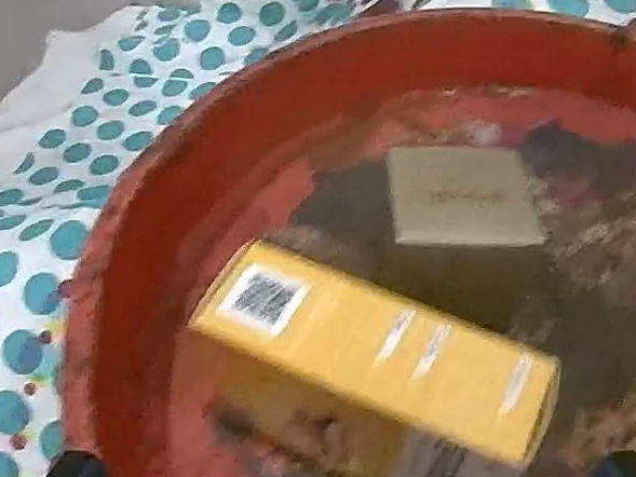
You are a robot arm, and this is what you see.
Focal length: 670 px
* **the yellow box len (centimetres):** 8.7
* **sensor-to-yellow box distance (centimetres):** 14.6
